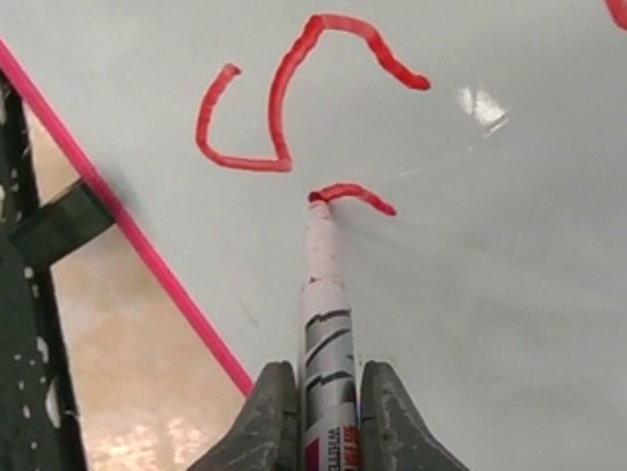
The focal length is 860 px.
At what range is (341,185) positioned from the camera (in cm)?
18.3

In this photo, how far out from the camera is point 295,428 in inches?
4.34

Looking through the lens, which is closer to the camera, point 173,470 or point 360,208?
point 360,208

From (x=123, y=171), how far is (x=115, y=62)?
0.029m

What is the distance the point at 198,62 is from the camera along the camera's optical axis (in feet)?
0.613

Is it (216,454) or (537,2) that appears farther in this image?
(537,2)

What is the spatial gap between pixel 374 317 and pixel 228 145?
0.051 m

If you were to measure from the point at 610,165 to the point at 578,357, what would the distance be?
0.044 metres

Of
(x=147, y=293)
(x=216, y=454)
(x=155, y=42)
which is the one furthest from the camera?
(x=147, y=293)

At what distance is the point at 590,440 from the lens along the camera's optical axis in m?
0.181

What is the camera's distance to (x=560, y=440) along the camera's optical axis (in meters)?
0.186

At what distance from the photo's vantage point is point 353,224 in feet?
0.614

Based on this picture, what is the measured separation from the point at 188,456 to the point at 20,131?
11.3cm

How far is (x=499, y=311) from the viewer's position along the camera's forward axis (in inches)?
6.98

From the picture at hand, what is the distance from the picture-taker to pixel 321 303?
6.05 inches

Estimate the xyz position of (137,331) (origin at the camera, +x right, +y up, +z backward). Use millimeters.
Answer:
(-55, -30, -270)

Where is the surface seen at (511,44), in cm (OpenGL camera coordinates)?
(3.5, 3.3, -14.8)

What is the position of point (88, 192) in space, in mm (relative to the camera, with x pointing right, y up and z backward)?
(-56, 11, -219)

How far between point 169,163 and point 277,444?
117 millimetres

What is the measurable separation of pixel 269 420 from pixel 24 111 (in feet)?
0.596

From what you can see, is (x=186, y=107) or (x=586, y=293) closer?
(x=586, y=293)

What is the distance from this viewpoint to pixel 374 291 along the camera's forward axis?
19.3cm

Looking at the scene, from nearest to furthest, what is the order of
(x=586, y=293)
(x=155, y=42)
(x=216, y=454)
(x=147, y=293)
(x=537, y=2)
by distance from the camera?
1. (x=216, y=454)
2. (x=537, y=2)
3. (x=586, y=293)
4. (x=155, y=42)
5. (x=147, y=293)
